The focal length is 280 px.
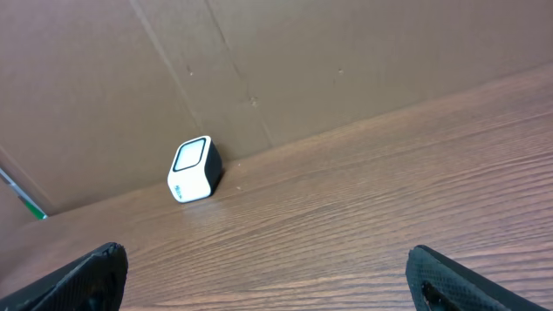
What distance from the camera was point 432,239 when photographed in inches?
11.44

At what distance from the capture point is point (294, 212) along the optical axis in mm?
418

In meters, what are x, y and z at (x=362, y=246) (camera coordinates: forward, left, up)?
(0.317, -0.096, -0.102)

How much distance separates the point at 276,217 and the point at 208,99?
33.6cm

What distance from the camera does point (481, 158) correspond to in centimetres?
36.5

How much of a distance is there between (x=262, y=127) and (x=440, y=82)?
14.56 inches

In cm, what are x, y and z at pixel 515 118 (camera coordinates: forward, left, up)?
(40.6, -34.4, 5.3)

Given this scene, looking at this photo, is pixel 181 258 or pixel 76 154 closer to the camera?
pixel 181 258

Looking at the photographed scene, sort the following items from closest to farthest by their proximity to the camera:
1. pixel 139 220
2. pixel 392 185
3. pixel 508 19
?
pixel 392 185 < pixel 508 19 < pixel 139 220

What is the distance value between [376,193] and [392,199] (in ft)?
0.08

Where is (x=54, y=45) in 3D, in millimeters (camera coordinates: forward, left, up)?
(625, 501, 248)

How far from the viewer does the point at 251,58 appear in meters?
0.57

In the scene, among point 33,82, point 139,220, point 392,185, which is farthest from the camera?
point 33,82

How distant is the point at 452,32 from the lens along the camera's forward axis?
50.0 centimetres

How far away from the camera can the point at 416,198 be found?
0.35 metres

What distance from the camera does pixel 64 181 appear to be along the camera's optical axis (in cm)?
84.3

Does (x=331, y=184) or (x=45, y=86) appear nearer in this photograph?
(x=331, y=184)

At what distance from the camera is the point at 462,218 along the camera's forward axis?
0.30 m

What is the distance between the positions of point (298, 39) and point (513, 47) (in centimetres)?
37.8

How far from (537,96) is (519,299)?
0.53 metres

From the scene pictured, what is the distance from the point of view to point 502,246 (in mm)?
256

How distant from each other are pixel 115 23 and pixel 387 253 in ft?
2.14

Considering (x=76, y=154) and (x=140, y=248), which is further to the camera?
(x=76, y=154)
